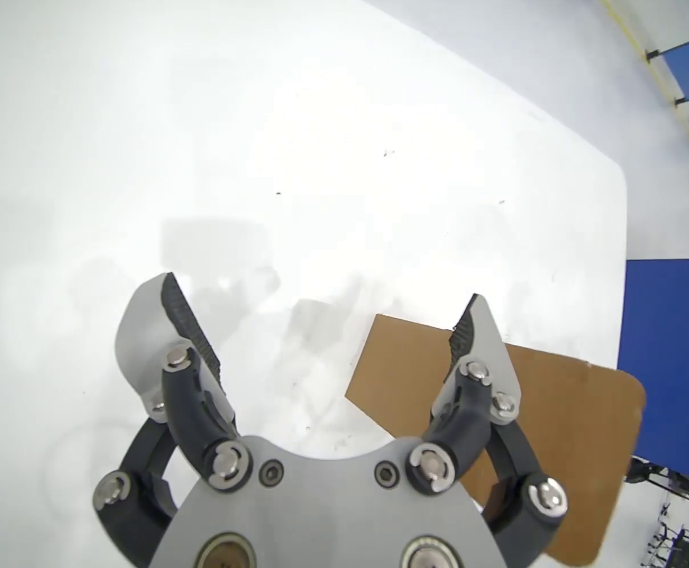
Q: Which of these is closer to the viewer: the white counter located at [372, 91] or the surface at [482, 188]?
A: Should be the white counter located at [372, 91].
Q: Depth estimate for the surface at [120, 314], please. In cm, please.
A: Somewhere near 15 cm.
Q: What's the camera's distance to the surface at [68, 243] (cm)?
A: Depth: 14 cm.
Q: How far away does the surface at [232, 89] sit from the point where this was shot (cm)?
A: The camera is 18 cm from the surface at [232, 89].
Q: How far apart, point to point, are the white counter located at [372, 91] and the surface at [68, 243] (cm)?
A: Roughly 25 cm in a straight line.
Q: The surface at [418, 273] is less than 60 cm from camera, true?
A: Yes.
